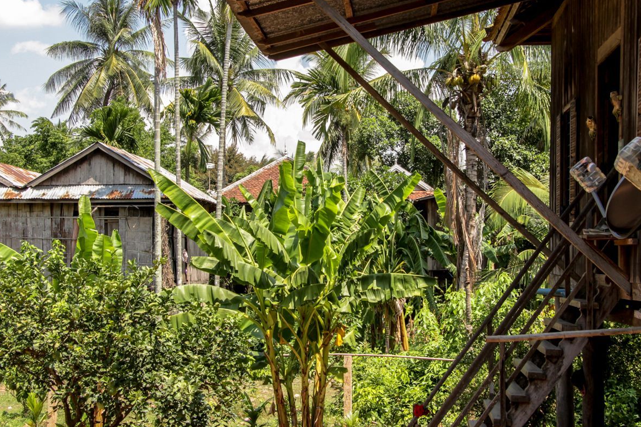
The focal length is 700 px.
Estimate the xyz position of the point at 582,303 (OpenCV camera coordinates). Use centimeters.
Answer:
(270, 93, 721)

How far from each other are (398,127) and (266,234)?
76.7 ft

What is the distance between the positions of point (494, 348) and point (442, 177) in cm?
2608

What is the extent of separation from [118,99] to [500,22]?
33.7 m

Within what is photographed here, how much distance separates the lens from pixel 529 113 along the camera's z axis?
18948 mm

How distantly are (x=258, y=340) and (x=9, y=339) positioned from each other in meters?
4.77

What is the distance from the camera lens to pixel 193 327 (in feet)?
36.1

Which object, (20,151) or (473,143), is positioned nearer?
(473,143)

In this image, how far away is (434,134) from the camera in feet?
106

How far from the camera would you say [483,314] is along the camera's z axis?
47.1 feet

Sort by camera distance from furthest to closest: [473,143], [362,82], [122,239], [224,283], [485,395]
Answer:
[224,283] → [122,239] → [485,395] → [362,82] → [473,143]

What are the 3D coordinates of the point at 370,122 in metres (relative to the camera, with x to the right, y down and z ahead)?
(2.53, -4.60, 35.06)

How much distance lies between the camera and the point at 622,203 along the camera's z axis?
4.90 metres

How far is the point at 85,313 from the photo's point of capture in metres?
10.3

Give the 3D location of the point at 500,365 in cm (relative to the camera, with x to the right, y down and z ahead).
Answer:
(176, 149, 686)

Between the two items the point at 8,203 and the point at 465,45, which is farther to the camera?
the point at 8,203

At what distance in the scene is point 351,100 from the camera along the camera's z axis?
21.6 metres

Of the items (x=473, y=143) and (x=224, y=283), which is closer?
(x=473, y=143)

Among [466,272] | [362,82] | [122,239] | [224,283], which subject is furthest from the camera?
[224,283]

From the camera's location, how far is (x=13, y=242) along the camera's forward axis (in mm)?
24304

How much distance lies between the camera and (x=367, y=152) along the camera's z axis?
3585 centimetres

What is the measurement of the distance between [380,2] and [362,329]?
48.7 ft

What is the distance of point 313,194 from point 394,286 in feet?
9.64
